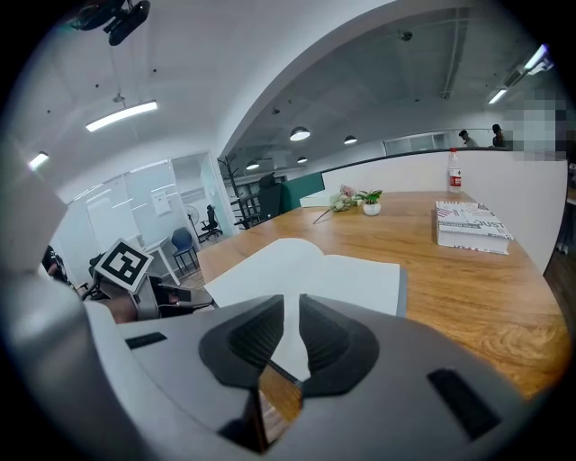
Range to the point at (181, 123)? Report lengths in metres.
approx. 2.041 metres
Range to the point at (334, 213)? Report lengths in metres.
approx. 0.590 metres
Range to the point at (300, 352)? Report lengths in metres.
approx. 0.112 metres
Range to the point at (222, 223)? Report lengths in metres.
approx. 3.650 metres
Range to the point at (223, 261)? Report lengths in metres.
approx. 0.398 metres
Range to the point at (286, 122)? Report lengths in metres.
approx. 3.619 metres
